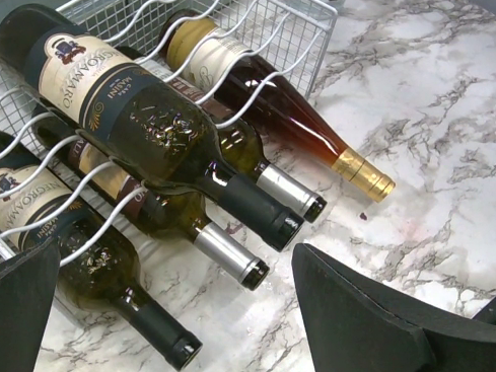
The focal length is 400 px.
Looking from the camera, on which side of the gold cap at (355, 169) would you fail to find the green wine bottle at (159, 136), right or left?
A. right
B. left
A. right
Does the gold cap at (355, 169) come after or before the image centre in a left-to-right scan?
A. before
B. after
B. after
Applying a synthetic depth-of-field filter focused right near the lens, which would lose more detail, the green wine bottle at (159, 136) or the gold cap at (355, 169)?
A. the green wine bottle
B. the gold cap
B. the gold cap
If a function returns true when its first argument is farther from the camera, does `check(the green wine bottle at (159, 136), the gold cap at (355, 169))` return true?
A. no
B. yes
A. no
